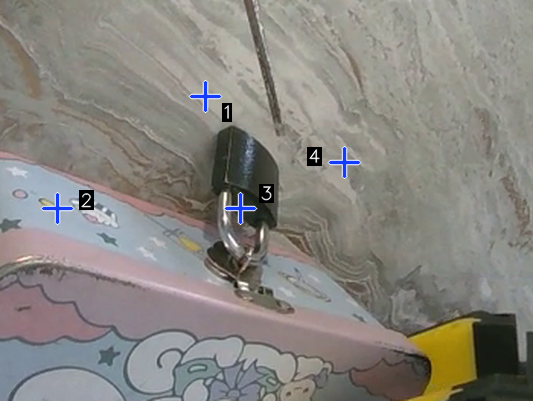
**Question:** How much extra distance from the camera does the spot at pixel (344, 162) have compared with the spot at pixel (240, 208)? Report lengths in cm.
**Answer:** 6.6 cm

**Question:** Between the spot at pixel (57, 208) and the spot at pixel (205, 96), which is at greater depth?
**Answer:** the spot at pixel (205, 96)

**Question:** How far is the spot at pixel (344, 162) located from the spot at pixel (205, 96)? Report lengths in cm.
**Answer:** 7.9 cm

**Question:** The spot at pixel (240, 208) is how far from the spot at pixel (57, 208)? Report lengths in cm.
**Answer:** 6.8 cm

